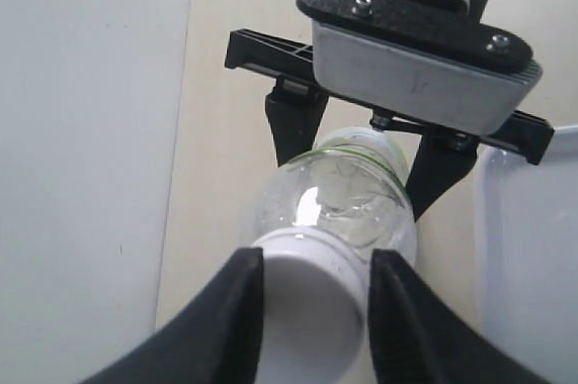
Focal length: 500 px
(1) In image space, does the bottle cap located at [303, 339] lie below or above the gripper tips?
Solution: below
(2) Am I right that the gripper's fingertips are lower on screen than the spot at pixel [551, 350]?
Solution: no
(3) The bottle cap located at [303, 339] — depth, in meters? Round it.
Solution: approx. 0.11 meters
